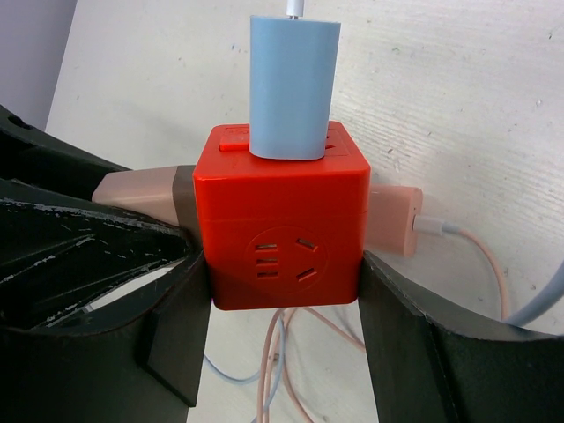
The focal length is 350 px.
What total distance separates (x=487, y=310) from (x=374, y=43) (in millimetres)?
191

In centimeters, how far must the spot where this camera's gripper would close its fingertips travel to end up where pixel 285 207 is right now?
4.0

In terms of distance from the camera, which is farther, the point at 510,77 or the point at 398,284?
the point at 510,77

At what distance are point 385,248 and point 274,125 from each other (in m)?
0.125

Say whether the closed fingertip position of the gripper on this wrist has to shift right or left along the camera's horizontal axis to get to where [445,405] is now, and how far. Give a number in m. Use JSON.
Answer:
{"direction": "right", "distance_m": 0.032}

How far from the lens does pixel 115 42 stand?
0.440 meters

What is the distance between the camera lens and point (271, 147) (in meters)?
0.115

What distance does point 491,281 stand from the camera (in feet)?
0.649

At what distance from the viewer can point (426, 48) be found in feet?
0.737

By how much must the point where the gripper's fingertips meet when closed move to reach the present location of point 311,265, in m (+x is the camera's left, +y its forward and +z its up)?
(-0.010, -0.023, 0.000)

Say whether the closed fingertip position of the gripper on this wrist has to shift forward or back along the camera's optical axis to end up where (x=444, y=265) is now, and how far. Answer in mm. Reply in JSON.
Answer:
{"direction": "forward", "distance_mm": 63}

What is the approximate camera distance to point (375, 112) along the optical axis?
9.53 inches

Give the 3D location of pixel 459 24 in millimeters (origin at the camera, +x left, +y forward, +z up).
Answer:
(-107, 214, 121)

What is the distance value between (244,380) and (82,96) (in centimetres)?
44.3

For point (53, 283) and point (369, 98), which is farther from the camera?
point (369, 98)

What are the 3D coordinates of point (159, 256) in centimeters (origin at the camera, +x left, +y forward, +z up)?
(5.4, 14.4, -1.7)

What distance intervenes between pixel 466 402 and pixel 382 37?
0.244m

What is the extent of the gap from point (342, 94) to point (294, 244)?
17.2 cm

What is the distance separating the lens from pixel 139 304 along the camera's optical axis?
0.087 m

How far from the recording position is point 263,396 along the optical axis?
280 mm

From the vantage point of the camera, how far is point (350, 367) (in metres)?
0.242

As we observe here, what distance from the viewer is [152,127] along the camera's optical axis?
386 millimetres

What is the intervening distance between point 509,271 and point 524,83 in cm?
10.7

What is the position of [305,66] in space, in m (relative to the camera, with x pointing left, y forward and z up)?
(-0.005, 0.103, 0.045)

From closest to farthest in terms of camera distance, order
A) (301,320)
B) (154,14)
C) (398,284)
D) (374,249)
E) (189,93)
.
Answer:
1. (398,284)
2. (374,249)
3. (301,320)
4. (189,93)
5. (154,14)

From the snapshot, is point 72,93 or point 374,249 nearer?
point 374,249

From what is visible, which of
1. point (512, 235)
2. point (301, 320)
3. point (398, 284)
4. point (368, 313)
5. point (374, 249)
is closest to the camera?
point (398, 284)
